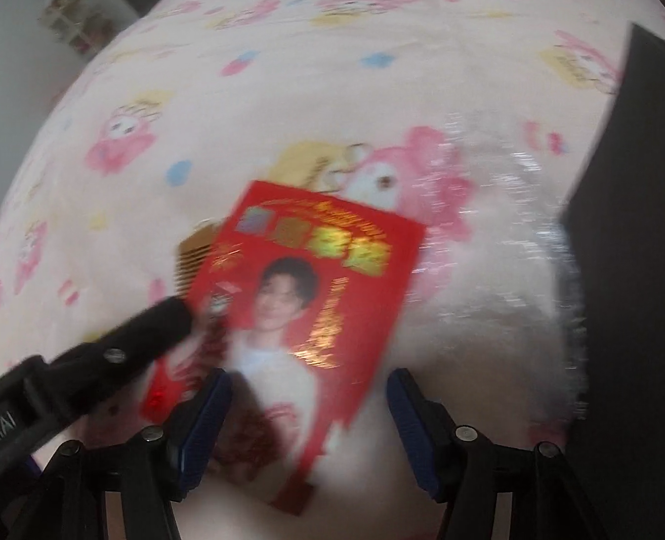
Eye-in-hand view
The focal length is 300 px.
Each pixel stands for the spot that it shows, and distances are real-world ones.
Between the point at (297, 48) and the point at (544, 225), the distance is 212 millimeters.
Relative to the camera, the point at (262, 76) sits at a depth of 192 millimeters.
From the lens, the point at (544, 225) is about 113 millimeters away.
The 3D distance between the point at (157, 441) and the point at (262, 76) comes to 232 millimeters.
